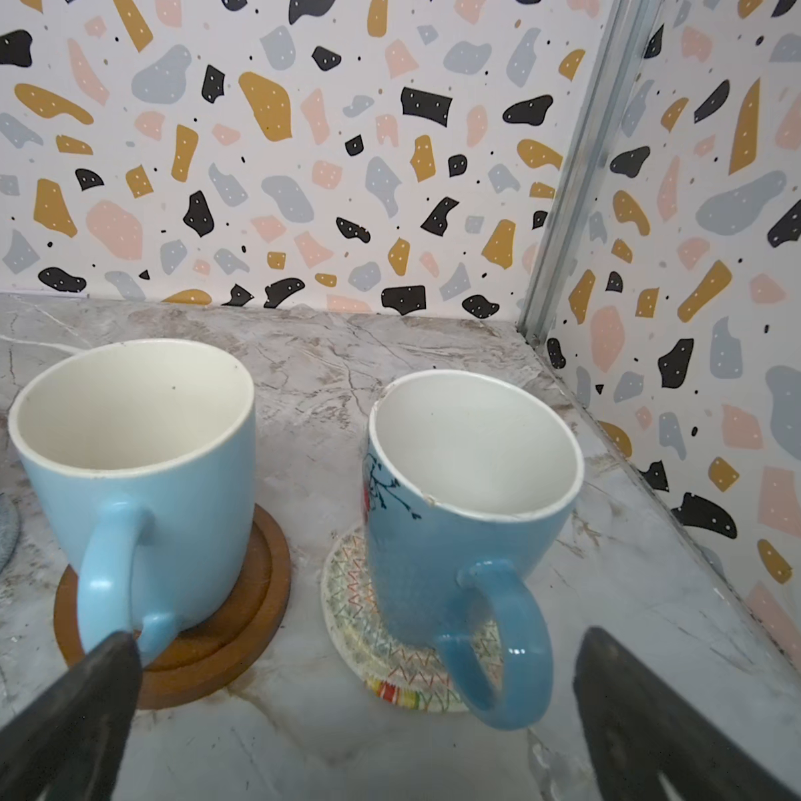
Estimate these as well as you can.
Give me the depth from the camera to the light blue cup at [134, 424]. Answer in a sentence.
The light blue cup at [134, 424] is at a depth of 208 mm.
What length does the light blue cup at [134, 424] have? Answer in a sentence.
The true length of the light blue cup at [134, 424], not its pixel size, is 119 mm.
